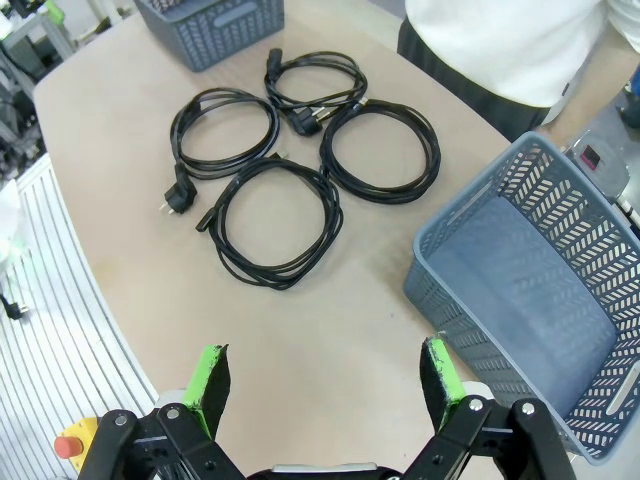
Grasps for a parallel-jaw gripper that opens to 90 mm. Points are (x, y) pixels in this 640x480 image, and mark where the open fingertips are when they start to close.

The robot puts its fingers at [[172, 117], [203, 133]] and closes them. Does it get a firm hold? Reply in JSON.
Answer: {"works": true}

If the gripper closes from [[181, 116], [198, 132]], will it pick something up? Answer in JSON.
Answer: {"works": true}

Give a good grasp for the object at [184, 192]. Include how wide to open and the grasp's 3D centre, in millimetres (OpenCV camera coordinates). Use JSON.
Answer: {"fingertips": [[160, 144], [199, 149]], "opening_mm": 71, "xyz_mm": [-210, -149, 494]}

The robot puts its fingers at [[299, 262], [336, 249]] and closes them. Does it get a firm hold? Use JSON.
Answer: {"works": false, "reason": "finger_hits_object"}

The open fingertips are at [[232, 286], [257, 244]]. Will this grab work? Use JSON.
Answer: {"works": true}

